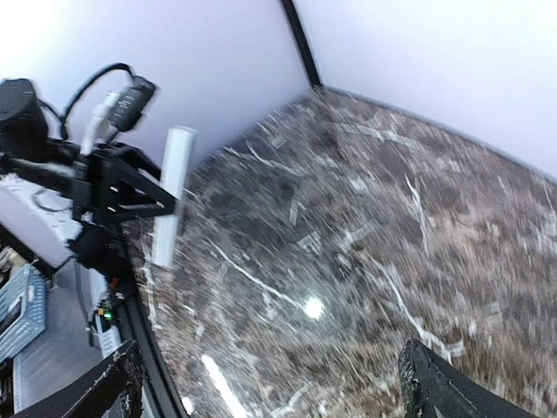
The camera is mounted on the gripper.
I want to know how far the point at (141, 194) is from the camera.

25.2 centimetres.

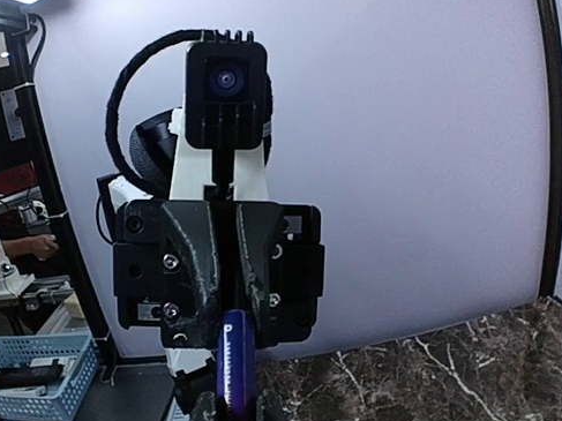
I want to know how far the point at (262, 234) is from the camera.

14.5 centimetres.

